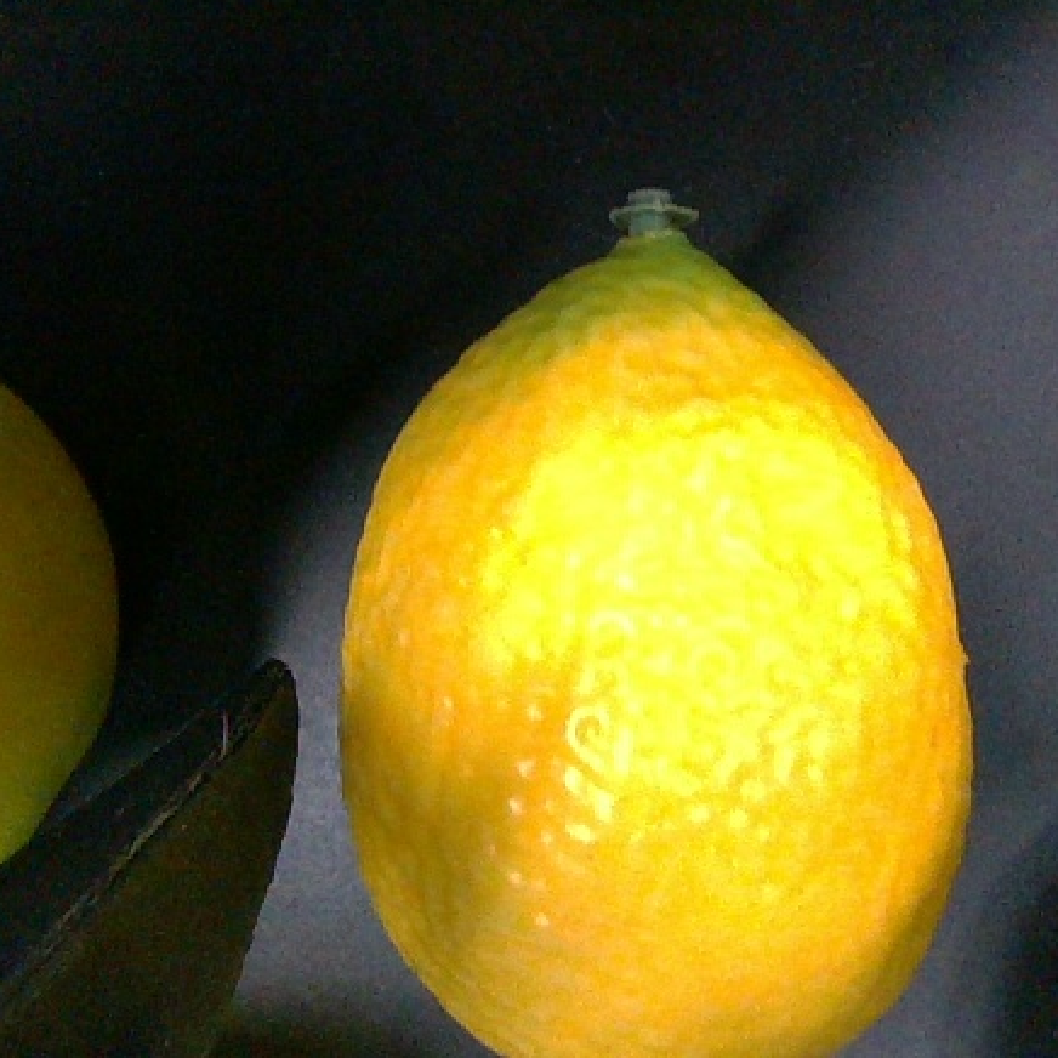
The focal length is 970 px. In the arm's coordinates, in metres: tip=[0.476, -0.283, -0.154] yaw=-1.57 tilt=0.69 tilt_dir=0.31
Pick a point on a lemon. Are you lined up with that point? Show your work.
Lemon: pixel (666, 624)
Where the gripper would land if it went straight down: (690, 704)
Gap right in the image: about 0.003 m
Gap up in the image: about 0.009 m
Image right, in the arm's axes = (cos(yaw), sin(yaw)) = (cos(-1.57), sin(-1.57)) = (0.001, -1.000)
Image up, in the arm's axes = (-sin(yaw), cos(yaw)) = (1.000, 0.001)
Move = gap right * image right + gap up * image up = 0.003 * (0.001, -1.000) + 0.009 * (1.000, 0.001) = (0.009, -0.003) m
New position = tip + move = (0.476, -0.283) + (0.009, -0.003) = (0.485, -0.286) m
Distance to move = sqrt(0.009^2 + (-0.003)^2) = 0.009 m
Lined up (within 0.02 m)? 0.009 < 0.02, so yes
